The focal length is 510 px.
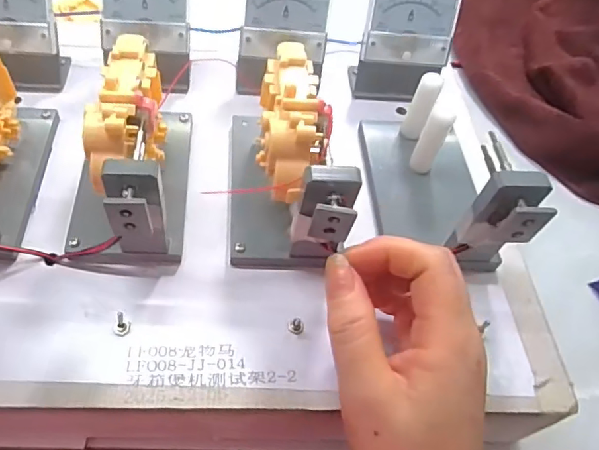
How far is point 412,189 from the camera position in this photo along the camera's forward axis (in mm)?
353

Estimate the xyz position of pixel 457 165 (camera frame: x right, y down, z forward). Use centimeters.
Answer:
(10.8, -4.2, 36.8)

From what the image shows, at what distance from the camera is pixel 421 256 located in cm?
23.4

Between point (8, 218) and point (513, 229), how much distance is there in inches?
11.14

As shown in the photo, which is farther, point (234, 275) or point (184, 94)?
point (184, 94)

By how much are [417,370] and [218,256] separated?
0.14 m

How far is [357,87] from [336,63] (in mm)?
37

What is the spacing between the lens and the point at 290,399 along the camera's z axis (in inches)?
10.65

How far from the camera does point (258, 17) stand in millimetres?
363

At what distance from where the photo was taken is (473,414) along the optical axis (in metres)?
0.23

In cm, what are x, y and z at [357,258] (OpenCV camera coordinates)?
(2.6, 1.6, 24.3)

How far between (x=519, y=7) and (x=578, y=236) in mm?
307

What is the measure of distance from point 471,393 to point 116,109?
0.21 metres

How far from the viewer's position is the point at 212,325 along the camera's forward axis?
0.938ft

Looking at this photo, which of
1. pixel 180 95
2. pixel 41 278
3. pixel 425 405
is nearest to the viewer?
pixel 425 405

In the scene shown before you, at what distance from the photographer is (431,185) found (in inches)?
13.94

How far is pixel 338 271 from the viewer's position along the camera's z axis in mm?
243

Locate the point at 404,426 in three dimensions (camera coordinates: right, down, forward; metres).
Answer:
(0.042, 0.083, 0.222)

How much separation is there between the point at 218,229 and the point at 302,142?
0.286 feet

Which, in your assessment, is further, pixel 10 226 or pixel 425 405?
pixel 10 226

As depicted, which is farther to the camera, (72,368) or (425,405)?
(72,368)

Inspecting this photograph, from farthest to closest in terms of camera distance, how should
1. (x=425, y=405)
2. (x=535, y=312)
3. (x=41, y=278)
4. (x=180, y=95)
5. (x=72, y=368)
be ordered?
1. (x=180, y=95)
2. (x=535, y=312)
3. (x=41, y=278)
4. (x=72, y=368)
5. (x=425, y=405)

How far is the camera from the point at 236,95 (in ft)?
1.29
